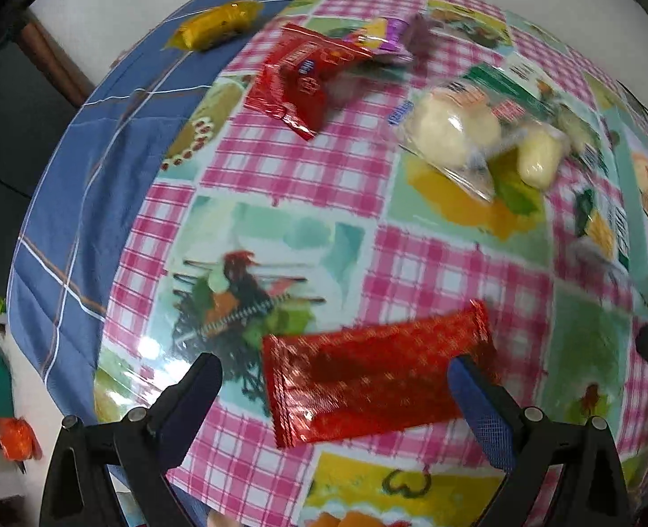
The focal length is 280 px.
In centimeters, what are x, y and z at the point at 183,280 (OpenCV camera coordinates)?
(-8.7, 1.0, 15.4)

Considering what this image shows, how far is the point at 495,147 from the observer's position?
0.118 meters

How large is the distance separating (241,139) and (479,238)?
0.565 ft

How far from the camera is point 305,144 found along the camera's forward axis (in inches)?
6.72

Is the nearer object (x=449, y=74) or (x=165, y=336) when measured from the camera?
(x=165, y=336)

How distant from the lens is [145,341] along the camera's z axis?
0.147 metres

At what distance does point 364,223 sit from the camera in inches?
6.02

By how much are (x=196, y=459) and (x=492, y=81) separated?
0.334 m

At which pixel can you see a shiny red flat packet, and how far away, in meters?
(370, 373), 0.123 meters

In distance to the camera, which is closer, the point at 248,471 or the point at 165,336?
the point at 248,471

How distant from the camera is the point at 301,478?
116 mm

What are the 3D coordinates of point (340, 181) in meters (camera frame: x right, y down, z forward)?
(0.010, -0.049, 0.161)

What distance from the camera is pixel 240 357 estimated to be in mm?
139

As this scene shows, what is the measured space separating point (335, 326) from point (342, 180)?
0.086 metres

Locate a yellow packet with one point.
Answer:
(213, 24)

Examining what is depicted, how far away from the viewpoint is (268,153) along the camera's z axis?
0.562 ft

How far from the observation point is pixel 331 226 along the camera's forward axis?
15.4 centimetres

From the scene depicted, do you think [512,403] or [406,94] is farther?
[406,94]

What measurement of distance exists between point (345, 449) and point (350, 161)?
0.548ft
